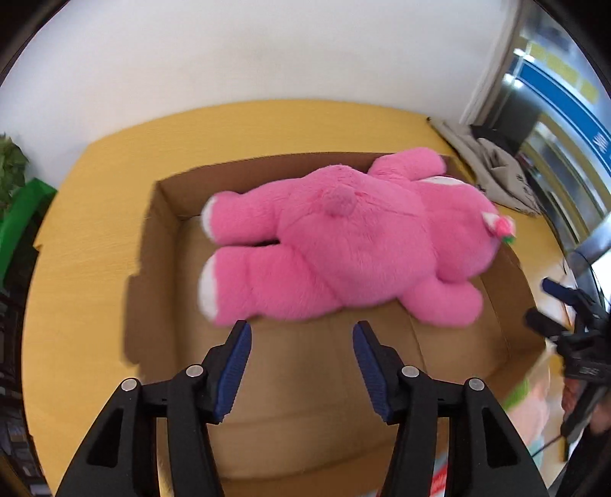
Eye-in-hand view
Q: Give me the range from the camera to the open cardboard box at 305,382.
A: roughly 213 mm
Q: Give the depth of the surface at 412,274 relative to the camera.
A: roughly 205 mm
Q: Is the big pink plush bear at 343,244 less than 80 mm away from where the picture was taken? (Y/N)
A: N
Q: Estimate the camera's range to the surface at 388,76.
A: roughly 493 mm
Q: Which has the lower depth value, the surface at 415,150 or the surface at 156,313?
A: the surface at 156,313
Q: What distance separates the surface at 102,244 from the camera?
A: roughly 274 mm
